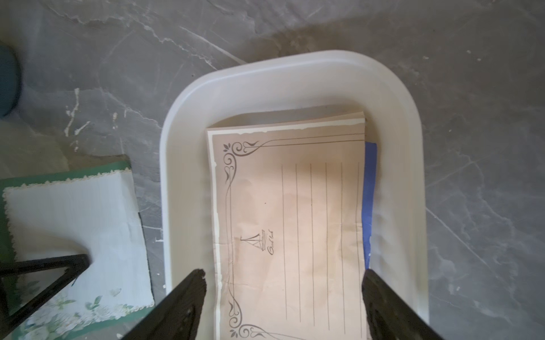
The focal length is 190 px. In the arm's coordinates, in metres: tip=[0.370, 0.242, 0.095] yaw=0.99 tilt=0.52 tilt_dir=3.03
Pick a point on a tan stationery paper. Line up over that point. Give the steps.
Tan stationery paper: at (294, 206)
Going straight down, the gripper lands at: (300, 232)
Gap right in the image ≈ -0.005 m
Gap up in the image ≈ 0.022 m
Image right, in the arm's axes = (cos(yaw), sin(yaw)) = (cos(0.99), sin(0.99)) = (0.549, 0.836)
Image up, in the arm's axes = (-sin(yaw), cos(yaw)) = (-0.836, 0.549)
Move = gap right * image right + gap up * image up = -0.005 * (0.549, 0.836) + 0.022 * (-0.836, 0.549) = (-0.021, 0.008) m
New position = tip + move = (0.370, 0.242) + (-0.021, 0.008) = (0.349, 0.250) m
Distance to move = sqrt((-0.021)^2 + 0.008^2) = 0.022 m
Lined up before the move (within 0.02 m)? 0.022 >= 0.02, so no
